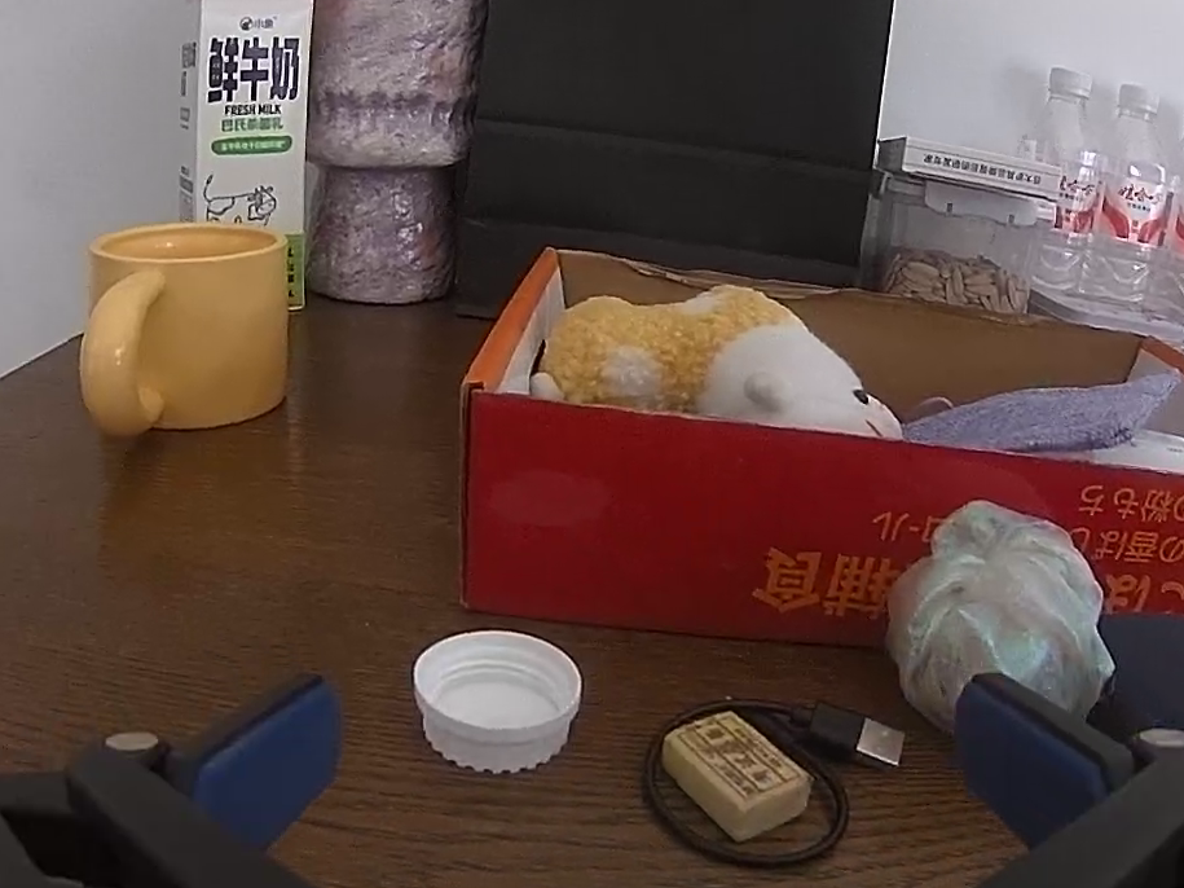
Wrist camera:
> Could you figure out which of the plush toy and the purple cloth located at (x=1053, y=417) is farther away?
The plush toy
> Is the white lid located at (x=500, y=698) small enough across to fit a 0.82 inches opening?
Nope
